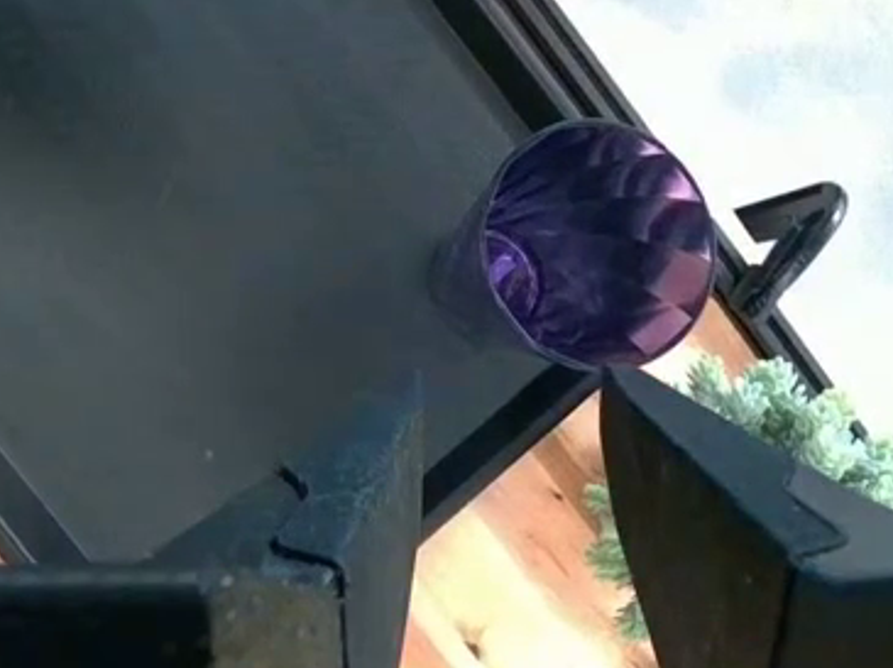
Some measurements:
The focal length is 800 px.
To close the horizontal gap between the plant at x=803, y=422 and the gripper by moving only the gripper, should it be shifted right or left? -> Right.
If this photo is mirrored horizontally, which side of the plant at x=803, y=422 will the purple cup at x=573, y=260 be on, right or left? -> Right.
